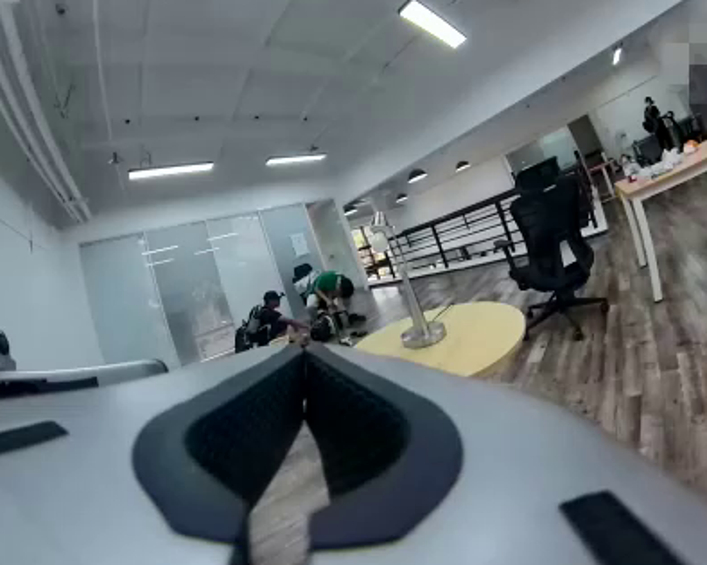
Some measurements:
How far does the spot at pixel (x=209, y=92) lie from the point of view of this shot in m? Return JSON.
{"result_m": 2.82}
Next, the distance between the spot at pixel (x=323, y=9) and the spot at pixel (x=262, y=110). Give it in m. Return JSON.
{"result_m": 2.11}
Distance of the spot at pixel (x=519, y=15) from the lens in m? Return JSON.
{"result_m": 2.43}
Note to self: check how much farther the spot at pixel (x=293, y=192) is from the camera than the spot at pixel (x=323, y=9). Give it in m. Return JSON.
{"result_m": 3.57}
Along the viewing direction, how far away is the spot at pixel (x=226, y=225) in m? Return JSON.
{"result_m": 4.67}
